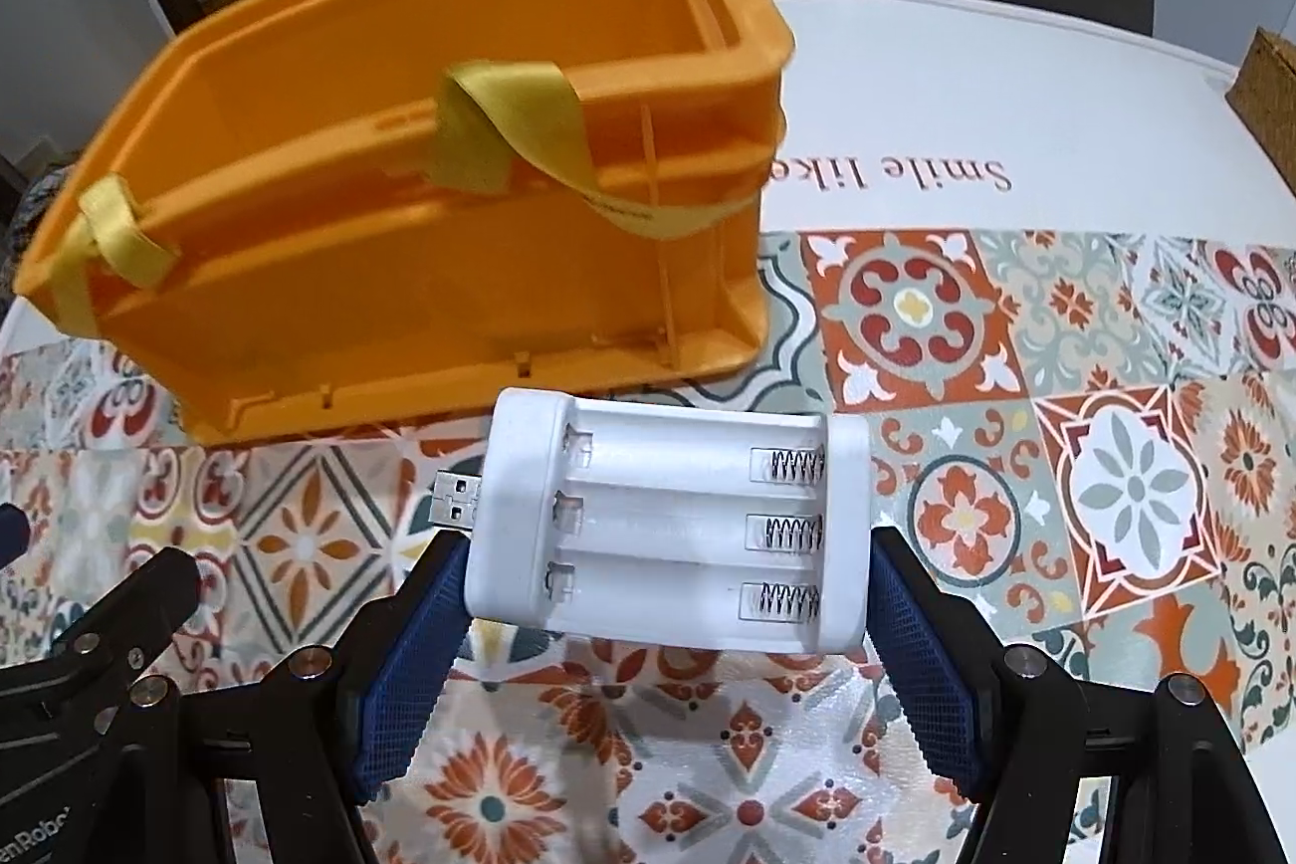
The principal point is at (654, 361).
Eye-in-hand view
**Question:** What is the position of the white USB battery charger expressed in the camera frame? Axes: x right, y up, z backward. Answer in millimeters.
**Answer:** 1, -27, -114

